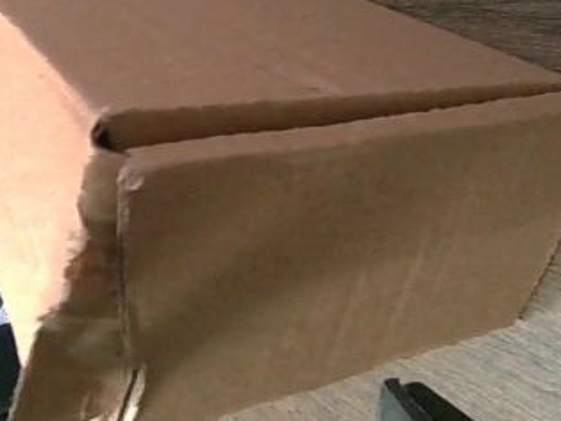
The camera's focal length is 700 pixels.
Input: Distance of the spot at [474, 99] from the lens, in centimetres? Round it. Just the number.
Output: 12
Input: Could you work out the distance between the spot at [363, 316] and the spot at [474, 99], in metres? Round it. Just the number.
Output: 0.04
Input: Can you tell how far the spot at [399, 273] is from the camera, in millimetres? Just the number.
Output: 124
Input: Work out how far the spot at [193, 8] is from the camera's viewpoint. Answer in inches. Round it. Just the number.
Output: 6
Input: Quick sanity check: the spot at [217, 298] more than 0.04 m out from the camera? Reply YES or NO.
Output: YES
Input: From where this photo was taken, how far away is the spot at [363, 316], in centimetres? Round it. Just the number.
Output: 13
